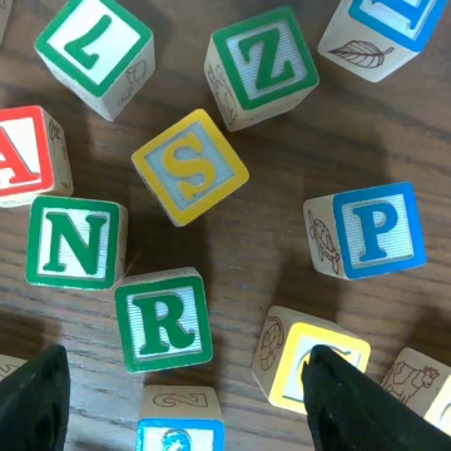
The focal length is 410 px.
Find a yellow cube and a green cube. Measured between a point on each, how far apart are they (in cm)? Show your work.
Yellow cube: at (296, 331), depth ≈ 13.8 cm
Green cube: at (162, 306), depth ≈ 13.6 cm
Gap in the image plane ≈ 4.6 cm
Depth gap = 13.8 - 13.6 = 0.2 cm
Distance = sqrt(gap in the image plane^2 + depth gap^2) = sqrt(4.6^2 + 0.2^2) = 4.6 cm
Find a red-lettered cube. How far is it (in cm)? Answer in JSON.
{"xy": [11, 139], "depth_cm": 13.5}
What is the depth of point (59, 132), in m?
0.156
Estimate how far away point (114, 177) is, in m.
0.166
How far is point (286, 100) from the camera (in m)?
0.146
